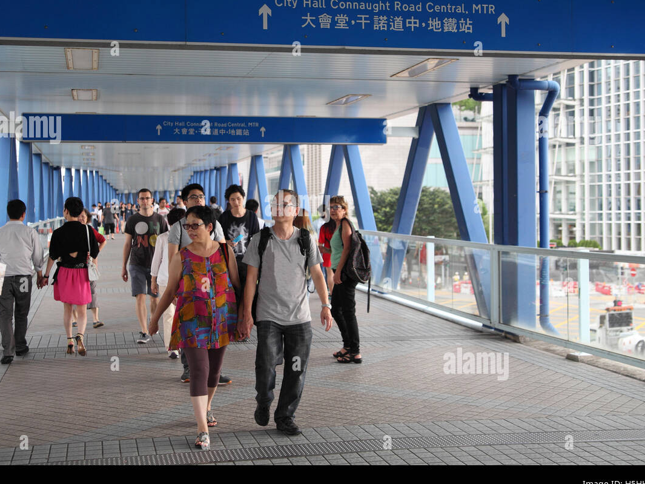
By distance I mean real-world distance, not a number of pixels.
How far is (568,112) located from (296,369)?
7452 centimetres

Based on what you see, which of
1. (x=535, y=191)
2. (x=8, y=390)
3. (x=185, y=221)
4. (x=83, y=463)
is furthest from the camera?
(x=535, y=191)

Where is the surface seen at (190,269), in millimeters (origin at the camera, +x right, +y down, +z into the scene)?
(-880, 182, 4928)

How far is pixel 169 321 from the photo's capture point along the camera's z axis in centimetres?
748

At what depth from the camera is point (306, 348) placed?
530 cm

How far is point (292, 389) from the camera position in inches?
208

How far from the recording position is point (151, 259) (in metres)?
8.63

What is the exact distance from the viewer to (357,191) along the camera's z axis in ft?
57.6

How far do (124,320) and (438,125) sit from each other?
6447mm

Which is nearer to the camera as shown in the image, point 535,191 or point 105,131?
point 535,191

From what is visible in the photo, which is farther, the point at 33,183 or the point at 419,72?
the point at 33,183

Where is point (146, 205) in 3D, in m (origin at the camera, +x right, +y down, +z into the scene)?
(-2.07, -0.43, 8.65)

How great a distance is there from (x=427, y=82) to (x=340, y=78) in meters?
1.32

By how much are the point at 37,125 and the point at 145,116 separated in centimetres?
192

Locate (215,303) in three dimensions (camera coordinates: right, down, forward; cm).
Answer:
(-71, 41, 496)

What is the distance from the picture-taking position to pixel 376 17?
18.2 ft

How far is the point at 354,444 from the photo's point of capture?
4937mm

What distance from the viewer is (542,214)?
10.4 m

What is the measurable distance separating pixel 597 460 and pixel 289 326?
2.16m

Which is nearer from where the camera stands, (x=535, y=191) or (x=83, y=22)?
(x=83, y=22)

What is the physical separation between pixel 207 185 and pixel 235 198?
111ft

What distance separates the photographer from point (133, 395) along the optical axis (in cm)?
630

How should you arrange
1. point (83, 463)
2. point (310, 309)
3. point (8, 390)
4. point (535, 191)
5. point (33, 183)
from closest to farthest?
point (83, 463), point (8, 390), point (535, 191), point (310, 309), point (33, 183)
